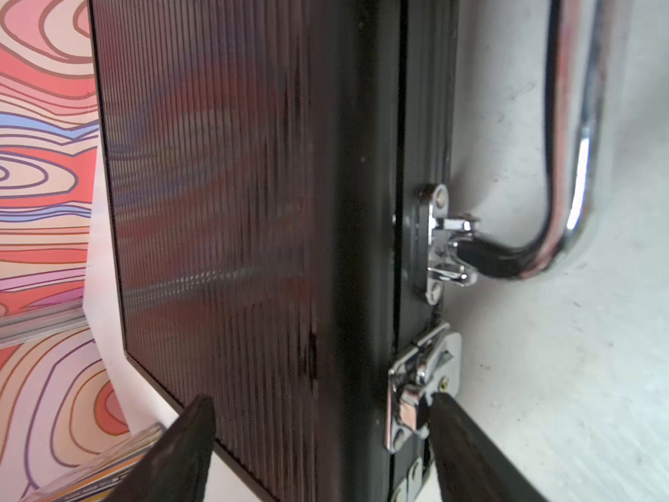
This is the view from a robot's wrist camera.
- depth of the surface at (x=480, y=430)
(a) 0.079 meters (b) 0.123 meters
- a
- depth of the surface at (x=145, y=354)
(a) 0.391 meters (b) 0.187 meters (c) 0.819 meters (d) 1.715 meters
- b
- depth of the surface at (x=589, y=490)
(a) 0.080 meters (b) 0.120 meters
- b
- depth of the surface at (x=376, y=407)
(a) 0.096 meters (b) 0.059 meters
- a
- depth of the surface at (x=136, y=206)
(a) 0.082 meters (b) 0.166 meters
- b
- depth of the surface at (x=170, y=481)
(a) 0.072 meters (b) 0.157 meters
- a
